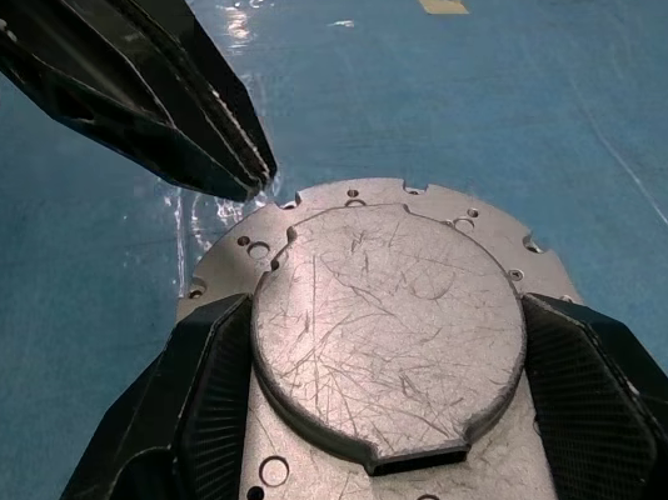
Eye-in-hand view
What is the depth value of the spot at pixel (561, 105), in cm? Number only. 23.2
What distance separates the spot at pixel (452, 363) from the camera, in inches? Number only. 3.5
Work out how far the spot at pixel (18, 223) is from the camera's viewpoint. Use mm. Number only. 178
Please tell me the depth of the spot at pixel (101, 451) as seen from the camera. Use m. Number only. 0.060
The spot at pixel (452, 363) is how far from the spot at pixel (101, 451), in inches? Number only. 2.3
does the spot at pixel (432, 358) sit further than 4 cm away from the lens yes
